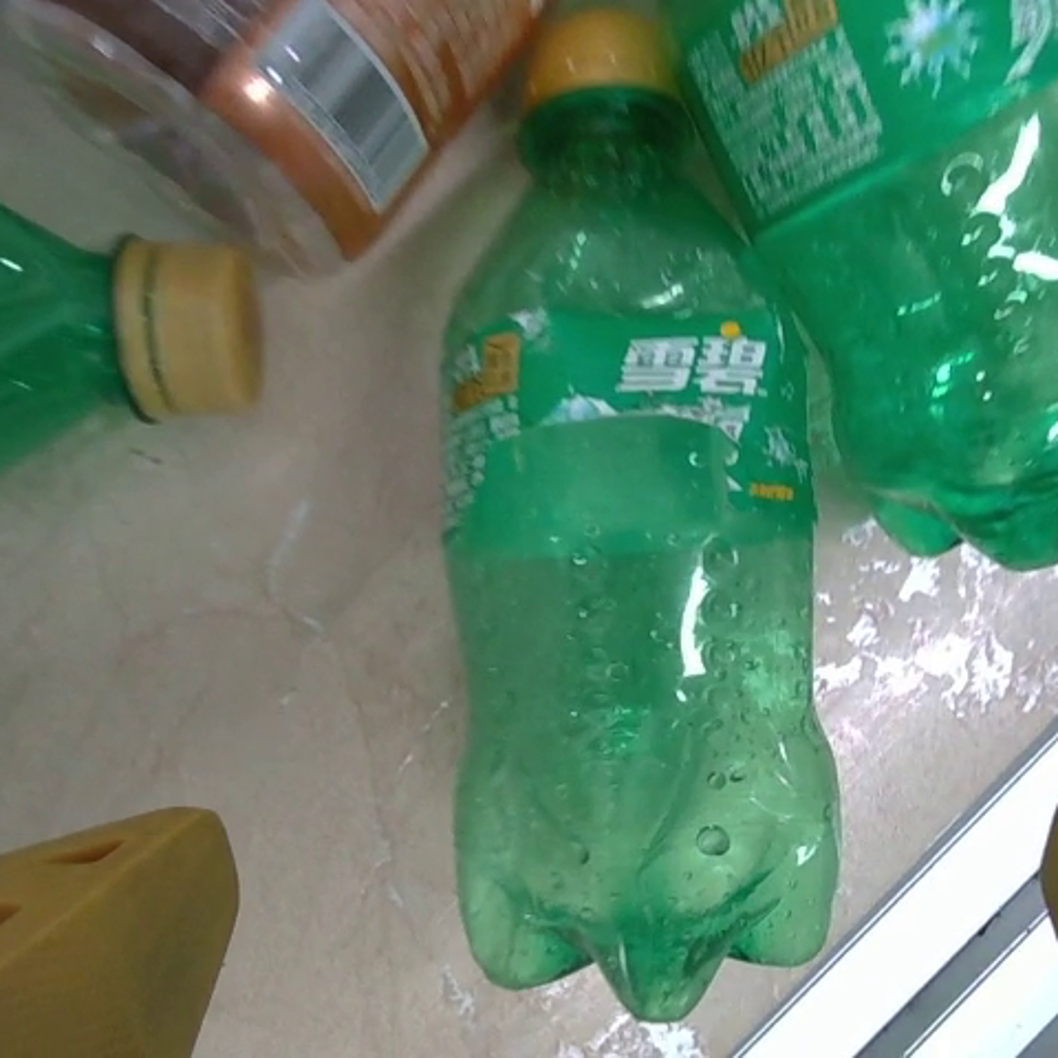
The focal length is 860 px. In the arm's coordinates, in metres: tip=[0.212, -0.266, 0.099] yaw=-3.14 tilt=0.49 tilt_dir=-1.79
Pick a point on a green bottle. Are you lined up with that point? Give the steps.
Green bottle: pixel (633, 662)
Going straight down, the gripper lands at: (608, 771)
Offset right in the picture ≈ 0.004 m
Offset up in the picture ≈ 0.015 m
Picture right, in the arm's axes = (cos(yaw), sin(yaw)) = (cos(-3.14), sin(-3.14)) = (-1.000, -0.002)
Picture up, in the arm's axes = (-sin(yaw), cos(yaw)) = (0.002, -1.000)
Move = offset right · picture right + offset up · picture up = 0.004 · (-1.000, -0.002) + 0.015 · (0.002, -1.000) = (-0.004, -0.015) m
New position = tip + move = (0.212, -0.266) + (-0.004, -0.015) = (0.208, -0.281) m
Length of the move = √((-0.004)² + (-0.015)²) = 0.016 m
Lined up (within 0.02 m)? 0.016 < 0.02, so yes
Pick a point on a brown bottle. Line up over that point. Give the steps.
Brown bottle: pixel (347, 89)
Going straight down, the gripper lands at: (608, 771)
Offset right in the picture ≈ -0.037 m
Offset up in the picture ≈ 0.094 m
Picture right, in the arm's axes = (cos(yaw), sin(yaw)) = (cos(-3.14), sin(-3.14)) = (-1.000, -0.002)
Picture up, in the arm's axes = (-sin(yaw), cos(yaw)) = (0.002, -1.000)
Move = offset right · picture right + offset up · picture up = -0.037 · (-1.000, -0.002) + 0.094 · (0.002, -1.000) = (0.037, -0.094) m
New position = tip + move = (0.212, -0.266) + (0.037, -0.094) = (0.249, -0.360) m
Length of the move = √(0.037² + (-0.094)²) = 0.101 m
Lined up before moving (within 0.02 m)? 0.101 ≥ 0.02, so no
